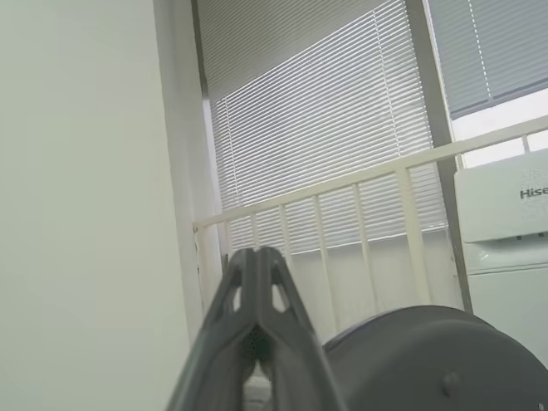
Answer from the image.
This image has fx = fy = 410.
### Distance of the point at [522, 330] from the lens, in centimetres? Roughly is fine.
Estimated at 45cm.

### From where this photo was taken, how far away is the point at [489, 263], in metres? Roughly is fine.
It's 0.48m away.

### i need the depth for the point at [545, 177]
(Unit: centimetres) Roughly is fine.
Roughly 46cm.

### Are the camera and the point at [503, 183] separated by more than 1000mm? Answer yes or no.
No

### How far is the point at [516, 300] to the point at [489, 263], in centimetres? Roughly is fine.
5cm

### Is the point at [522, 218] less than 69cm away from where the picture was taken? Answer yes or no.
Yes

